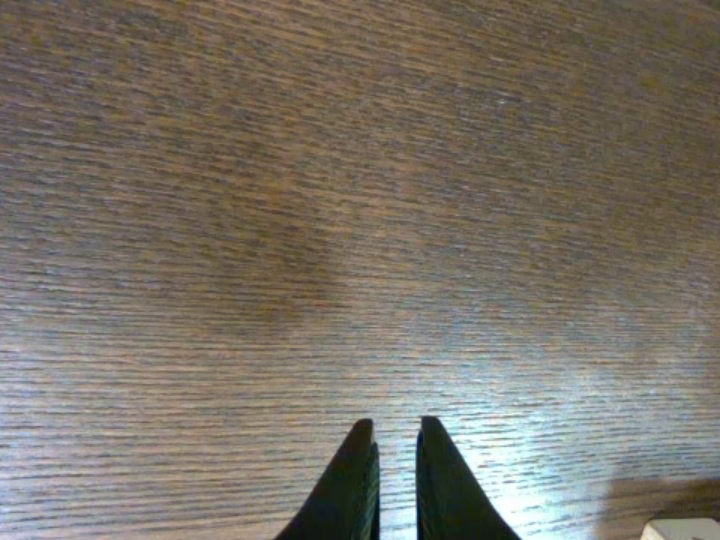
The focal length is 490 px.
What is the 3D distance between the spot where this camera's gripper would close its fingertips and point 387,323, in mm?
32

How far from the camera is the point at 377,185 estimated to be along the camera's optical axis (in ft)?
0.362

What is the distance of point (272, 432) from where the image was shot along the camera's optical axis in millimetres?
121

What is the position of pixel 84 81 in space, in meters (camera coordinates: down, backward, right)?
(-0.036, -0.096, -0.052)

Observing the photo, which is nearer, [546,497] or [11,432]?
[11,432]

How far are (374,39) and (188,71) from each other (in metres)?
0.038

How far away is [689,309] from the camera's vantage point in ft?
0.439

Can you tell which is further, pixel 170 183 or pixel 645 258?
pixel 645 258

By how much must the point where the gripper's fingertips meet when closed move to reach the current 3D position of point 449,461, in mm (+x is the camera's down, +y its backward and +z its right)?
(-5, 22, 6)

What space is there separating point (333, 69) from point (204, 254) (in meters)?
0.048

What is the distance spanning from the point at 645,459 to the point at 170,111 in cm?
16.3

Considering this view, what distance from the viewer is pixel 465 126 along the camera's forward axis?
0.110 meters

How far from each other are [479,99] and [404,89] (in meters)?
0.018

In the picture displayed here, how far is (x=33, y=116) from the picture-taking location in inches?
3.80

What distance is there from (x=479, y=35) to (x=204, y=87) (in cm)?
6.0

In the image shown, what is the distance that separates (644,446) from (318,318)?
0.111m

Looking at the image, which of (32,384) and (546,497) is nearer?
(32,384)

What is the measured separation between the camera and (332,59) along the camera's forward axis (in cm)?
10.2

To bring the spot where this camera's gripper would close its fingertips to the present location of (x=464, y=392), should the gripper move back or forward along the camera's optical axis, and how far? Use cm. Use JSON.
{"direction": "forward", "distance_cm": 3.2}

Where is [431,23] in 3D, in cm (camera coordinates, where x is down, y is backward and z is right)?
(-5.3, -10.3, 1.5)

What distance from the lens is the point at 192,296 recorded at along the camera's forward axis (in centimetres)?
11.0

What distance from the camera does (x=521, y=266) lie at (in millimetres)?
121

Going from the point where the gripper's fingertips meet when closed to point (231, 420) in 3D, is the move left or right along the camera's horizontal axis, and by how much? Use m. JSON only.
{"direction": "left", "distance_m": 0.038}

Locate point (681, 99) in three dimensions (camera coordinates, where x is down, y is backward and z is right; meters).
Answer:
(-0.044, -0.117, 0.082)

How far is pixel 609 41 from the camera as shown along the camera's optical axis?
111 mm
